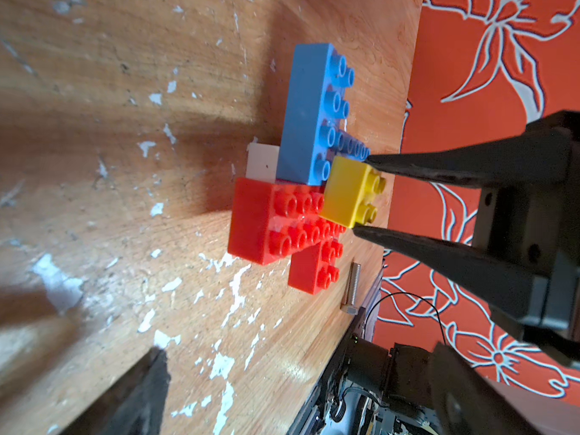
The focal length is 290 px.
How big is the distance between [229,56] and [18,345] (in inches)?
4.79

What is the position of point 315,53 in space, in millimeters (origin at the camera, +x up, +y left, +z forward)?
(72, -12, 129)

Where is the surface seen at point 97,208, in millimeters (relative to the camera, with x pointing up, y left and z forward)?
(3, 62, 91)

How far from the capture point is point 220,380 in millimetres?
174

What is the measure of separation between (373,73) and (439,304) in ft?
1.832

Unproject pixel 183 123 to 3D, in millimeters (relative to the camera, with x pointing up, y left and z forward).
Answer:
(36, 43, 113)

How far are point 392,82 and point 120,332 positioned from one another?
1.485 feet

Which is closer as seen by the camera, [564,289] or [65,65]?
[65,65]

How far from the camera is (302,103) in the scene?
13.5cm

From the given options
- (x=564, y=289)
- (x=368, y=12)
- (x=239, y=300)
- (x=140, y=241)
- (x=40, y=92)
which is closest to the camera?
(x=40, y=92)

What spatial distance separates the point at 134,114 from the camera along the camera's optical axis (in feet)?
0.310

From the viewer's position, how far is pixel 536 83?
1.714 ft

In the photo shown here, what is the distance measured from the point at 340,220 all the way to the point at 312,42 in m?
0.120

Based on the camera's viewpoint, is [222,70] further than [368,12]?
No

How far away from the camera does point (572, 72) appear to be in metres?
0.497

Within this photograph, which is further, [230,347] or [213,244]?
[230,347]

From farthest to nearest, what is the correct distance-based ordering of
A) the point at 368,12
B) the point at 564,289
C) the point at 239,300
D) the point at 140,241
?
the point at 368,12, the point at 239,300, the point at 564,289, the point at 140,241

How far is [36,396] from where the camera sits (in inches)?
3.46

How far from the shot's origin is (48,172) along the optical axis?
78 mm

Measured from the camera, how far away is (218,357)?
167mm

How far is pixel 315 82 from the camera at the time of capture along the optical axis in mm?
131

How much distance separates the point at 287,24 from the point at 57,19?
12.2 centimetres

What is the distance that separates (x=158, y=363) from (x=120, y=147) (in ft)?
0.218
